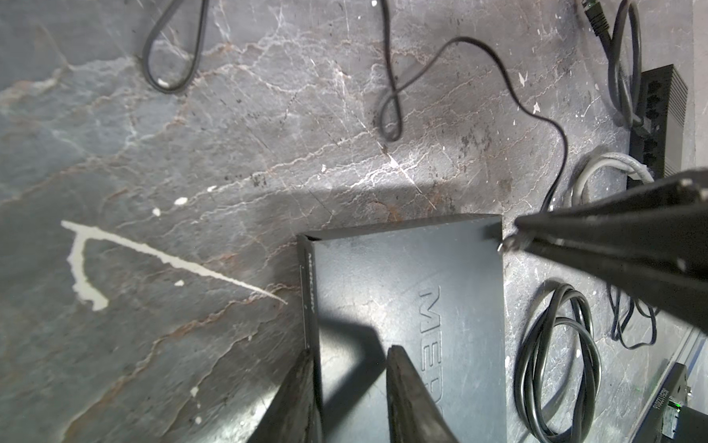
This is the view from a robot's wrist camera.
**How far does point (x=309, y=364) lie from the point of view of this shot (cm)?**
About 8.8 cm.

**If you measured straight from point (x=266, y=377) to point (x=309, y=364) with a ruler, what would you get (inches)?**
It's about 1.1 in.

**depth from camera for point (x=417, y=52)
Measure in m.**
The depth is 0.135 m.

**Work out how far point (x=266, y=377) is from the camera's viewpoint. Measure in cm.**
It's about 10.4 cm away.

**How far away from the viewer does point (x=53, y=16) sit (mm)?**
It's about 70 mm away.

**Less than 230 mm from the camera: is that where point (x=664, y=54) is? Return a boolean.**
false

